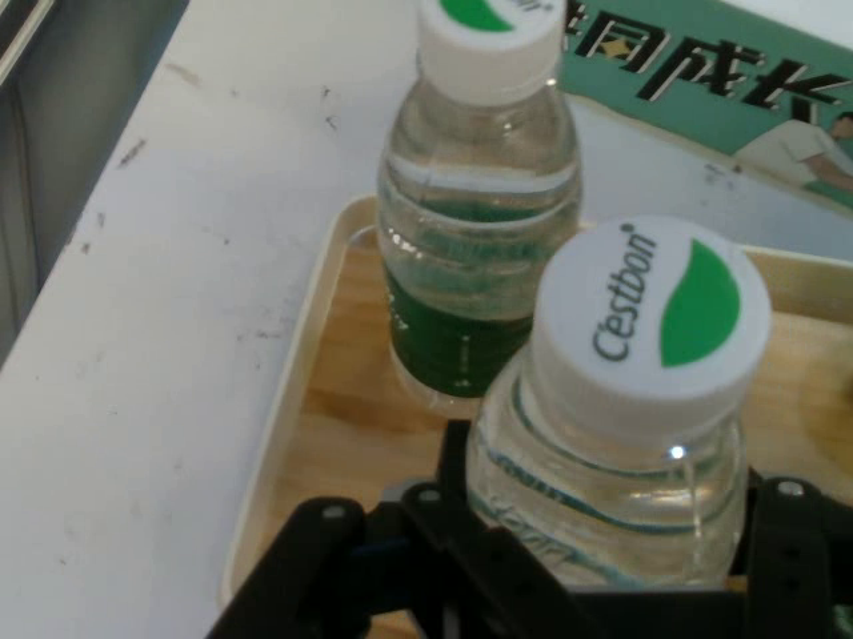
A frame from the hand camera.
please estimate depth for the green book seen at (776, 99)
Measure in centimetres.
35.0
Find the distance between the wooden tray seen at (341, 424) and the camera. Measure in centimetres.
33.2
